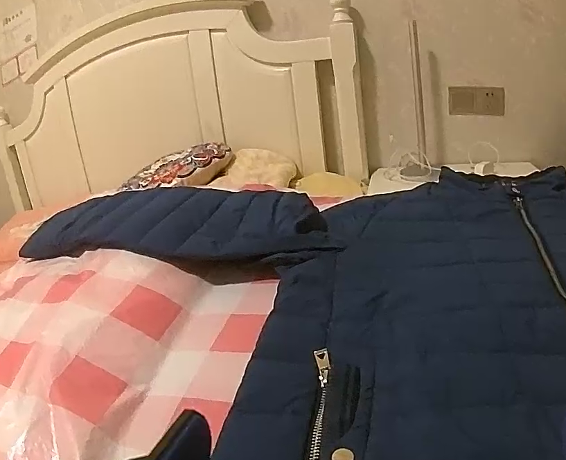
What depth would a depth sensor at the camera report for the checked bed cover at (64,337)?
(1) 626 millimetres (2) 169 millimetres (3) 325 millimetres
(3)
Out of pixel (448,422) and pixel (215,314), which one is the farther away?
(1) pixel (215,314) (2) pixel (448,422)
(1)
Distance of pixel (319,191) from the lens?
(1) 1755 millimetres (2) 2793 millimetres (3) 692 millimetres (4) 1102 millimetres
(4)
What is the distance between the camera and pixel (461,74)?
(1) 6612 millimetres (2) 1975 millimetres (3) 3614 millimetres (4) 1080 millimetres
(4)
Tell me the distance from the viewpoint to pixel (344,92).
(1) 1139 millimetres (2) 556 millimetres
(1)
